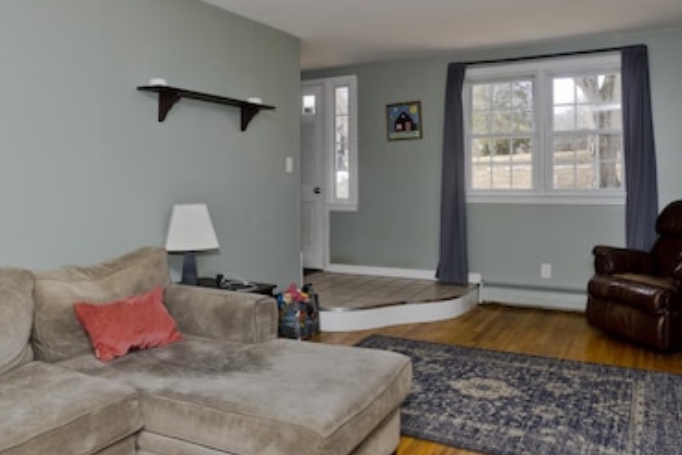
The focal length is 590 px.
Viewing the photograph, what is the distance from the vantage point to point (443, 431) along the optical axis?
2886mm

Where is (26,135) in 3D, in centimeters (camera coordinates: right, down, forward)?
(-150, -44, 278)

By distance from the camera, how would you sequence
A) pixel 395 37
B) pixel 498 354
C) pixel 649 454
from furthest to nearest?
pixel 395 37
pixel 498 354
pixel 649 454

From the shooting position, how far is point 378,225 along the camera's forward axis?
246 inches

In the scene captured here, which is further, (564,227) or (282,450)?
(564,227)

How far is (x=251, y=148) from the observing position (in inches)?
171

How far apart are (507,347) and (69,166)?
10.1 feet

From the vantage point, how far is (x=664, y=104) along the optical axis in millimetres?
4908

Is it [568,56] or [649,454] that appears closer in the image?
[649,454]

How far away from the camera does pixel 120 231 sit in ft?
10.8

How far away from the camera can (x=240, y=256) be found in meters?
4.24

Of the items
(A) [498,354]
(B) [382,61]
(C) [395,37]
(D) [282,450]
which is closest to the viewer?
(D) [282,450]

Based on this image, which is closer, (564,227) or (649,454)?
(649,454)

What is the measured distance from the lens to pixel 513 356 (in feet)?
13.2

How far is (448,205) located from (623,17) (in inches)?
86.9

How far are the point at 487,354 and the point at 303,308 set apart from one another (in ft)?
4.21

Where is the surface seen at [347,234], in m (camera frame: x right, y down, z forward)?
(0.07, 0.07, 6.43)

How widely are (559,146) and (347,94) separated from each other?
222cm

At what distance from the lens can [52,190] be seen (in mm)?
2913

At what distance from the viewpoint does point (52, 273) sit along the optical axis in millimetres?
2767

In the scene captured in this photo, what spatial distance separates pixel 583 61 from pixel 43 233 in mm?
4486

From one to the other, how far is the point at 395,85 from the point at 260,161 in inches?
85.1

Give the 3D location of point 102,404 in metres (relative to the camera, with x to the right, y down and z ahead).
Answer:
(-0.84, 0.62, 2.12)
